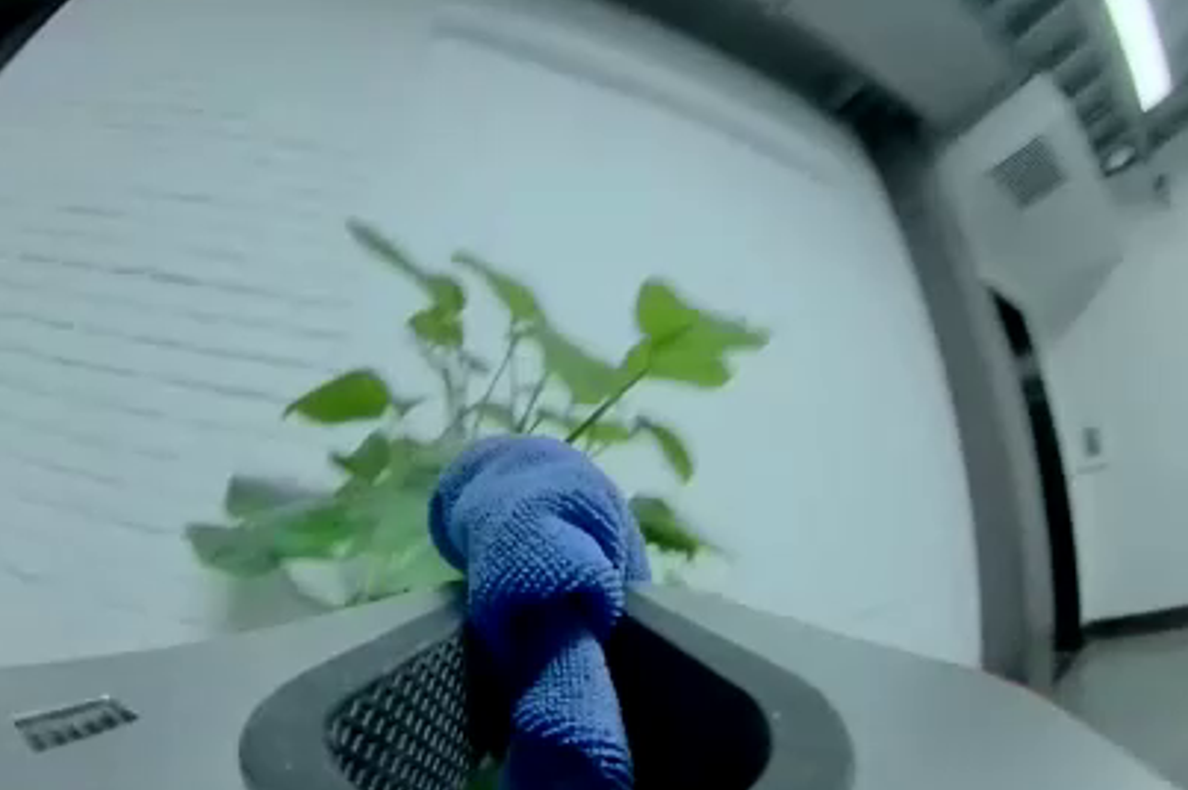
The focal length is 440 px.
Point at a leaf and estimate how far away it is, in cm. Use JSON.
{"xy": [358, 396], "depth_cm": 50.1}
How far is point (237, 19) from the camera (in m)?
0.989
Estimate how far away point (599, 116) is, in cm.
132.4
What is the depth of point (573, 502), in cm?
9.3
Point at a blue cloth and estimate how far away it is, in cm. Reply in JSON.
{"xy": [540, 532], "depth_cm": 8.5}
